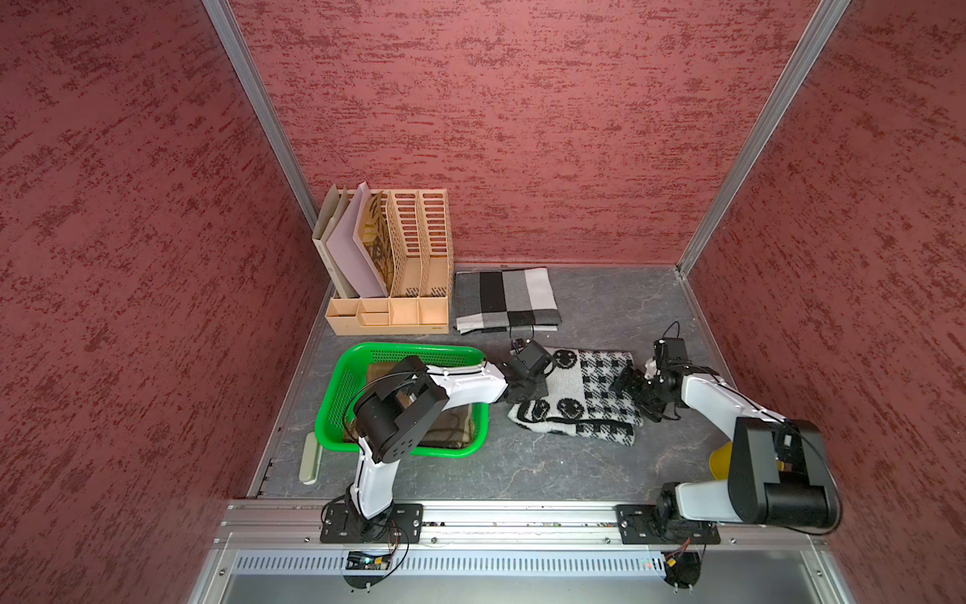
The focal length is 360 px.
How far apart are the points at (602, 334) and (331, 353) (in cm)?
77.7
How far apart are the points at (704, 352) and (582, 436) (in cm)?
46.6
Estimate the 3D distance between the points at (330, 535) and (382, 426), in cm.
42.6
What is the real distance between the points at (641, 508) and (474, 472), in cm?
36.4
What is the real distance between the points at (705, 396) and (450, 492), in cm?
55.1
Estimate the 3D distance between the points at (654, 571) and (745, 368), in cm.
56.5
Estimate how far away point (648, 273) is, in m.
1.223
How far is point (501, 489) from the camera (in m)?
0.801
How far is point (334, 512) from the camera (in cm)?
76.3
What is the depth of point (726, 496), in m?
0.515
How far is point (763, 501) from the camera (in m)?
0.432
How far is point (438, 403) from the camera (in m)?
0.494
